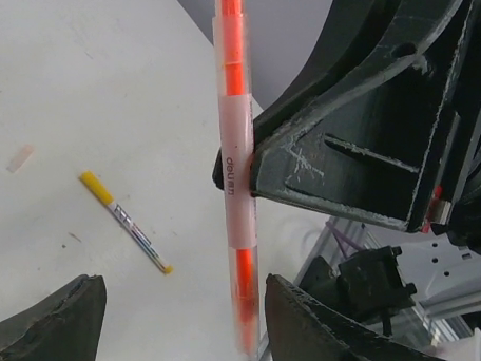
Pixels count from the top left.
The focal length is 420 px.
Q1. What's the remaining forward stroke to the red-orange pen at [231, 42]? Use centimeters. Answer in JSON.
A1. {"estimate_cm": 3}

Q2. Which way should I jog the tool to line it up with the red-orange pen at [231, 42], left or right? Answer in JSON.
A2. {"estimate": "right"}

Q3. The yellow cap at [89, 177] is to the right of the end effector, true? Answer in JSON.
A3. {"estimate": false}

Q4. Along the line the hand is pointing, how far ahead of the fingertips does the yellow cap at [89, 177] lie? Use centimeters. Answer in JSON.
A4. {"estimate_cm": 24}

